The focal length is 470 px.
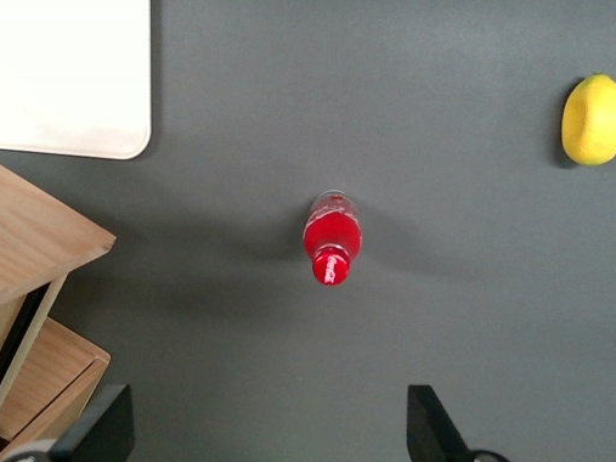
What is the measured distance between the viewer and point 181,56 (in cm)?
49.9

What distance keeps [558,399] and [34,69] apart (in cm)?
72.7

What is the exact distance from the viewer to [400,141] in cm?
51.0

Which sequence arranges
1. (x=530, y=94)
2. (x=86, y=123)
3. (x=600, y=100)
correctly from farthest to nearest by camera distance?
(x=86, y=123)
(x=530, y=94)
(x=600, y=100)

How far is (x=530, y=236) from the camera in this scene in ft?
1.732

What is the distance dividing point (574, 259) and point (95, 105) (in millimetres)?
565

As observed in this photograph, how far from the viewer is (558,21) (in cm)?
47.1

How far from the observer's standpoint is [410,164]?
1.693ft

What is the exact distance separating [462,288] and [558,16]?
29.9cm

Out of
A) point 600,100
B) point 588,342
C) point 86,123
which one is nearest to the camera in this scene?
point 600,100

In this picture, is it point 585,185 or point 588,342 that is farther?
point 588,342

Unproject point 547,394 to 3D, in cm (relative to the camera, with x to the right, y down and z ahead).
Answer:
(29.3, 20.0, 57.7)

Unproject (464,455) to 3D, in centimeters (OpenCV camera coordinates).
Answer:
(3.4, 4.9, 10.1)

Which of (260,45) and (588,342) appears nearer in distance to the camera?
(260,45)

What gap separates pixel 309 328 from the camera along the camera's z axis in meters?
0.574

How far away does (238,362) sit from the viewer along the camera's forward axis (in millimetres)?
592

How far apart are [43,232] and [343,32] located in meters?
0.345

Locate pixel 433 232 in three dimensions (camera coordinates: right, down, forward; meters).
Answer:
(0.141, 0.002, 0.534)

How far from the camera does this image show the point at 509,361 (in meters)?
0.568

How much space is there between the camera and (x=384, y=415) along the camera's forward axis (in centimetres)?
59.8

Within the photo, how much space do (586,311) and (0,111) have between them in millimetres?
714

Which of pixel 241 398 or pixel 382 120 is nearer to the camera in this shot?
pixel 382 120

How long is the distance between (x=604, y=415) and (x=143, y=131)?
2.123 ft
